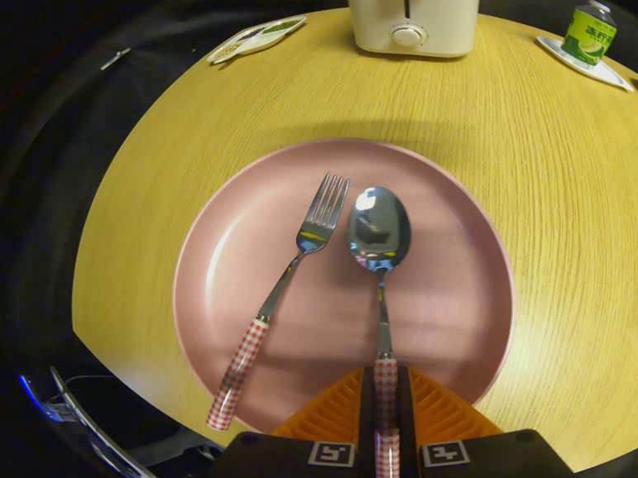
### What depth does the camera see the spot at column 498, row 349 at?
Around 10.5cm.

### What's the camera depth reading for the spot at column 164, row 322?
Around 21.3cm.

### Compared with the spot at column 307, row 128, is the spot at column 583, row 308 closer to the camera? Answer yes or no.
Yes.

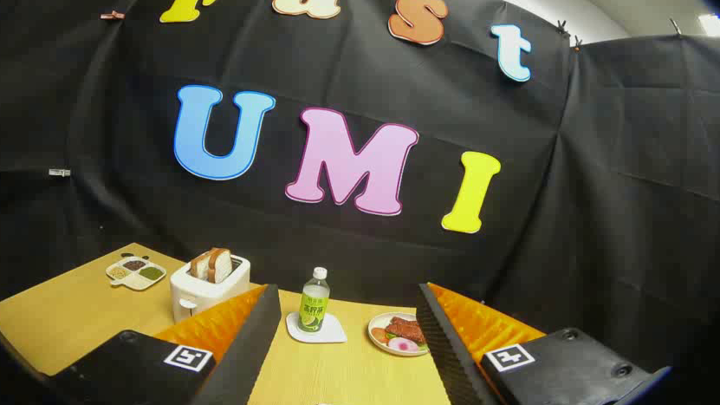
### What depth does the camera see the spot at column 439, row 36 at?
Around 83.8cm.

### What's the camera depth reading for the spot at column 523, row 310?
Around 90.1cm.

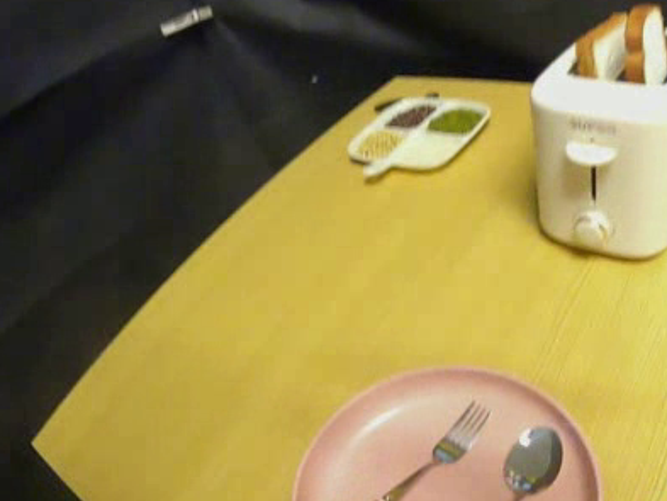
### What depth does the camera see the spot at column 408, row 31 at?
Around 87.7cm.

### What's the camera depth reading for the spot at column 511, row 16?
Around 74.6cm.

